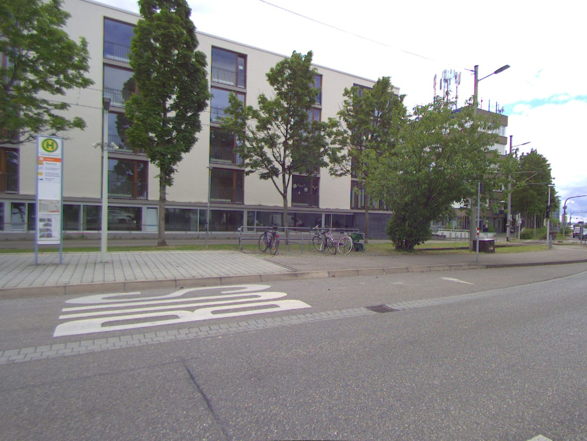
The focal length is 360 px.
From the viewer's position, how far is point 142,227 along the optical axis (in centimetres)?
2249

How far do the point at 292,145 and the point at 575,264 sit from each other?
15.9m

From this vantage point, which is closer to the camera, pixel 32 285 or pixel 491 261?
pixel 32 285

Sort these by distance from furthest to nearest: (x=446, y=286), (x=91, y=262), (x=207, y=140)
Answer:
(x=207, y=140), (x=91, y=262), (x=446, y=286)

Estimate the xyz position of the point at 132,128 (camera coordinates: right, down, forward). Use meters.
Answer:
(-7.11, -3.91, 16.45)

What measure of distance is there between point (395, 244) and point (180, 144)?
1100 cm

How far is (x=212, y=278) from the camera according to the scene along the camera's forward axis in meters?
8.34

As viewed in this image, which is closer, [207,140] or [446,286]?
[446,286]

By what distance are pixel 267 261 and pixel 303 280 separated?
6.68ft

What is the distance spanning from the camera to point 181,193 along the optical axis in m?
24.6

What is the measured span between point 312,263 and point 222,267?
2566mm

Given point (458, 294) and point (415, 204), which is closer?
point (458, 294)

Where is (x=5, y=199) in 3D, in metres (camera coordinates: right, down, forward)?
(-14.86, -1.07, 19.43)

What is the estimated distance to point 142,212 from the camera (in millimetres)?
22503

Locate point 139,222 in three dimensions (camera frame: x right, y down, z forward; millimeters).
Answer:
(-9298, 104, 22375)

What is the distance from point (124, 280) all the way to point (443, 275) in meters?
8.23

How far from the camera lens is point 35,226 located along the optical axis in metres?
9.24

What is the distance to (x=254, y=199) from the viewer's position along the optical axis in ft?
88.9

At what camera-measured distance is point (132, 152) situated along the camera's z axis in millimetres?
23331

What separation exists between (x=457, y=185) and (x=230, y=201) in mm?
15567

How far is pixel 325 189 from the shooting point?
30066 millimetres

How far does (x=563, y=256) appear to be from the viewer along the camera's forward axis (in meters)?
16.4

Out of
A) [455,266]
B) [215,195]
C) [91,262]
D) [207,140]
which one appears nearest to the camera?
[91,262]
